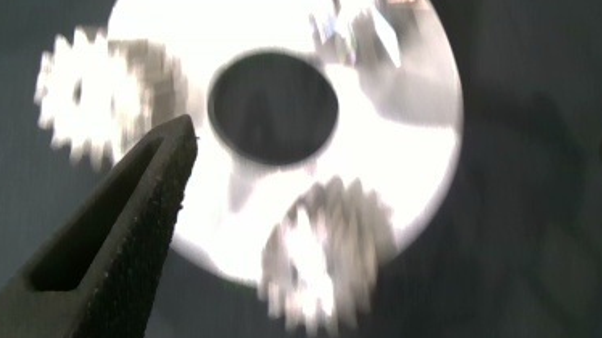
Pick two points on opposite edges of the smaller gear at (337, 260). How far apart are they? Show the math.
Actual size ~ 4.1 cm
Opposite edges: (274, 231), (376, 278)
Apparent size = sqrt((376 - 274)**2 + (278 - 231)**2) = 112 px
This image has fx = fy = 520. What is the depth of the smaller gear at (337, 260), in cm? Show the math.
Depth = focal length * actual size / apparent size = 520 * 4.1 / 112 = 19.0 cm
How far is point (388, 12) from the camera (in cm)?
17.3
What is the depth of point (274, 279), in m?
0.189
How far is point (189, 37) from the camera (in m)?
0.180
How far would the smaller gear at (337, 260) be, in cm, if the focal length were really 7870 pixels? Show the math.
Depth = focal length * actual size / apparent size = 7870 * 4.1 / 112 = 288.1 cm
